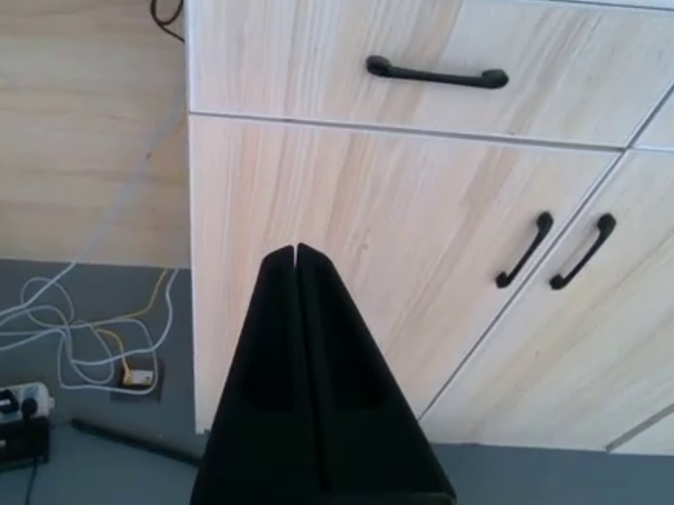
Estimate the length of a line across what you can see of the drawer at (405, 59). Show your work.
True span ≈ 41.4 cm
Endpoints: (190, 42), (673, 81)
Span in the image = √((673 − 190)² + (81 − 42)²) = 485 px
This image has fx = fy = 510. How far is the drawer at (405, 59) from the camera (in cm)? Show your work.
Depth = focal length × true span / span in the image = 510 × 41.4 / 485 = 43.5 cm
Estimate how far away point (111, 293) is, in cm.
129.2
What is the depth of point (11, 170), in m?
1.110
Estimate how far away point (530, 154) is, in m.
0.508
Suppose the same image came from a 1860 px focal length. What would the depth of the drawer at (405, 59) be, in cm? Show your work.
Depth = focal length × true span / span in the image = 1860 × 41.4 / 485 = 158.8 cm
